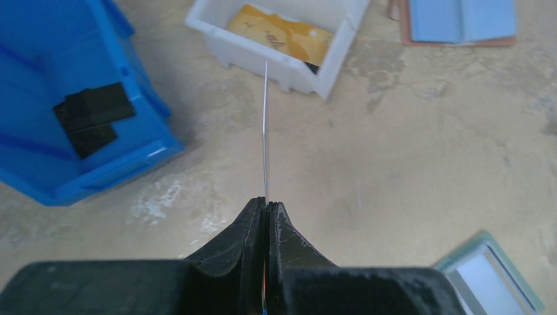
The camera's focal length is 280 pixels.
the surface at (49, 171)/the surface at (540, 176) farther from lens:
the surface at (540, 176)
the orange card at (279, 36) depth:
0.388 m
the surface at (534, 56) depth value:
0.399 m
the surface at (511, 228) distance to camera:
0.355 m
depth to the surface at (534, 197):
0.362 m
